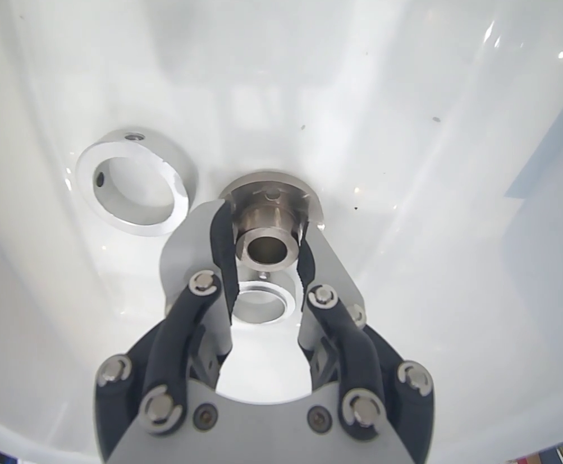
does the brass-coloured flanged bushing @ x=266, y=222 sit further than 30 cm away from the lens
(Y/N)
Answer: N
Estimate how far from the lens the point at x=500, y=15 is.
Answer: 8.8 cm
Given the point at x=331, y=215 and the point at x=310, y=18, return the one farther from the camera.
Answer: The point at x=331, y=215
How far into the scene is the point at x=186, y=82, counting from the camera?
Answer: 10.0 cm
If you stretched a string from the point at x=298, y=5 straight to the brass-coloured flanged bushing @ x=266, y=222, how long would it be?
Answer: 8.2 cm
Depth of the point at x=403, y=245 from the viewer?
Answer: 15.7 cm
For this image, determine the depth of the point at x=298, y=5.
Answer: 8.6 cm
